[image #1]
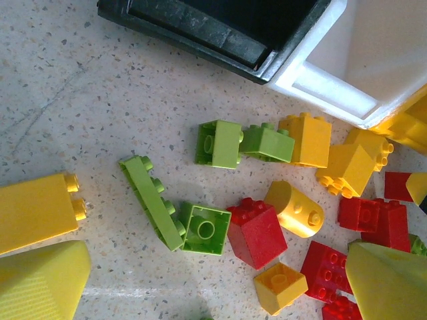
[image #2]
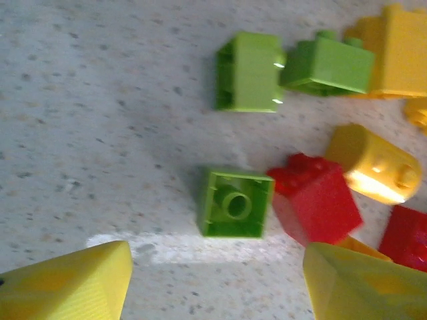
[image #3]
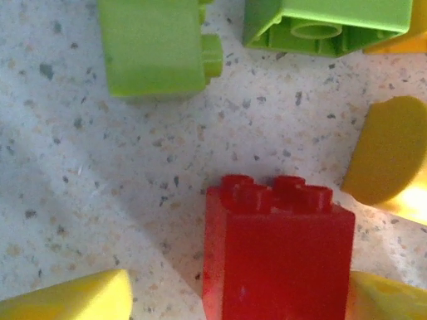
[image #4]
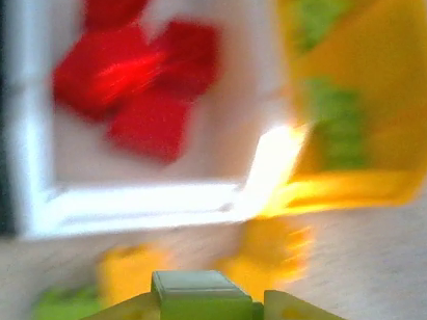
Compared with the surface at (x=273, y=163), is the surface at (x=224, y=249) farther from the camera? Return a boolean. true
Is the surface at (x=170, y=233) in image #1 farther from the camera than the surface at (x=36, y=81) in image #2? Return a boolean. true
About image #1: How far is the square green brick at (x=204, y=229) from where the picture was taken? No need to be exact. 186 millimetres
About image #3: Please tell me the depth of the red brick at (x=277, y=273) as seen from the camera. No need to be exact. 73 millimetres
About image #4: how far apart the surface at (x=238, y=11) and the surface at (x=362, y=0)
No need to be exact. 131 millimetres
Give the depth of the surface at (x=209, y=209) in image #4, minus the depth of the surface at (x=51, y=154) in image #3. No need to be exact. 125 millimetres
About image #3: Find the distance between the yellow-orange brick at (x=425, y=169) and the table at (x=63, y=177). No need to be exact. 96 millimetres
